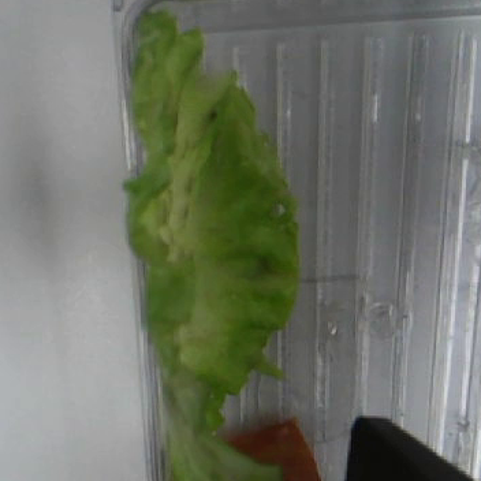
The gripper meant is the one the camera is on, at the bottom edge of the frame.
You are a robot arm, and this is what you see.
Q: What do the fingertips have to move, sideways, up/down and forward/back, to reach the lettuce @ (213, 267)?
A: right: 18 mm; up: 16 mm; forward: 64 mm
